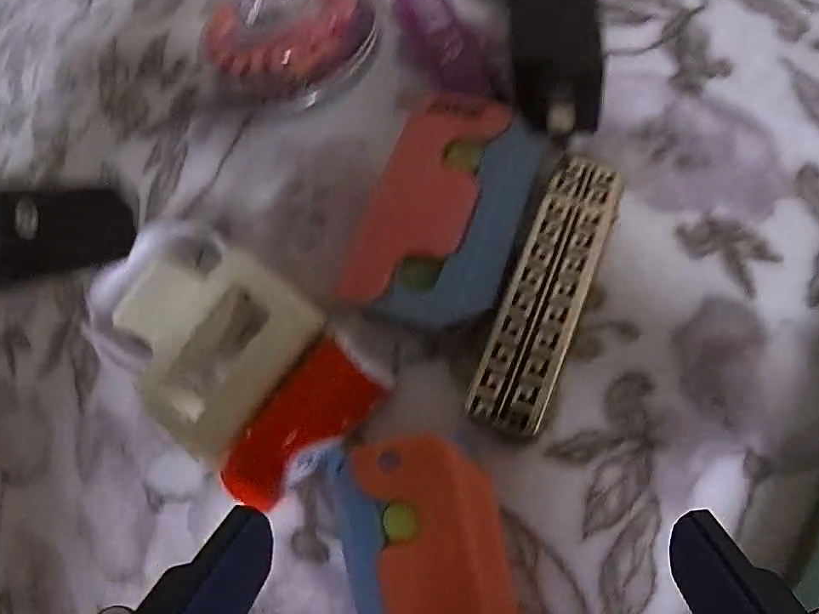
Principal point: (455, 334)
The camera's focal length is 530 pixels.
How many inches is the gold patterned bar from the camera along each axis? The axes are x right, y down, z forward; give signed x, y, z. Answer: (0.8, -0.6, 5.3)
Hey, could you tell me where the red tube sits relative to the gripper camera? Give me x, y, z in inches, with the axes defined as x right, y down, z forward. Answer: (-1.6, 0.7, 5.0)
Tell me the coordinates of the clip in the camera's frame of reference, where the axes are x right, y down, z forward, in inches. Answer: (-2.6, -0.2, 5.2)
